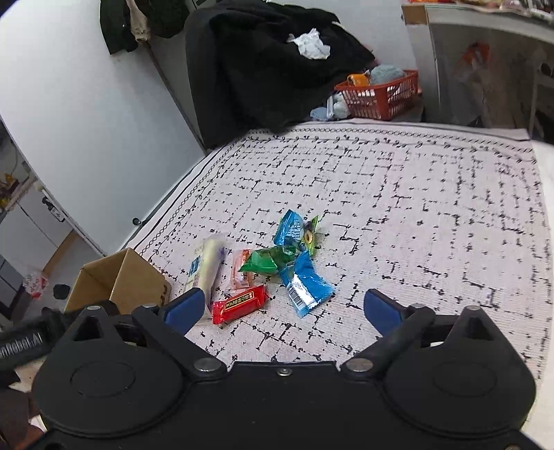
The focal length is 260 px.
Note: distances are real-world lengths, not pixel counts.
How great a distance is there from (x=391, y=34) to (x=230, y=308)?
885mm

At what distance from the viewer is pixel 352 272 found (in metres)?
0.268

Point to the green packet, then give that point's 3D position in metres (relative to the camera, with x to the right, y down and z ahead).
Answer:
(267, 262), at (-0.019, 0.037, 0.282)

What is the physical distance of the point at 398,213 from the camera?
0.972 feet

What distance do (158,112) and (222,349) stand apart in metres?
1.513

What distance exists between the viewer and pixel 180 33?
0.962 meters

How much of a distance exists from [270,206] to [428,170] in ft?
0.794

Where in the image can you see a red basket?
(381, 93)

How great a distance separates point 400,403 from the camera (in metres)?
0.040

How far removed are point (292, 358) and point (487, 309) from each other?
196mm

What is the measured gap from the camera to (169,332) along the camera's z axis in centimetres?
6.9

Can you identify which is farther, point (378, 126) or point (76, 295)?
point (378, 126)

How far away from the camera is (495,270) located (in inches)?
7.77

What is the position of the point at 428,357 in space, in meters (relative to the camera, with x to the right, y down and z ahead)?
(0.037, 0.034, 0.054)

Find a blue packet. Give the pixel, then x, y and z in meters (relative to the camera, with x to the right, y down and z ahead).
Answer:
[305,286], at (0.022, 0.060, 0.263)

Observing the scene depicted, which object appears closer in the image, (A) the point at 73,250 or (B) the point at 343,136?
(B) the point at 343,136

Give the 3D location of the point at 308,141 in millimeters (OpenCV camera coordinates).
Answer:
(47, -170, 483)

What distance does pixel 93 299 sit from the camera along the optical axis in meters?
0.344

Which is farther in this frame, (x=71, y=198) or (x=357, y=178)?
(x=71, y=198)

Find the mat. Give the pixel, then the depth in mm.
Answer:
(416, 207), 289 mm

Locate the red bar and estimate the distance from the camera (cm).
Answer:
(241, 304), 27.9 cm

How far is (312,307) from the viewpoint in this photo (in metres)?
0.253
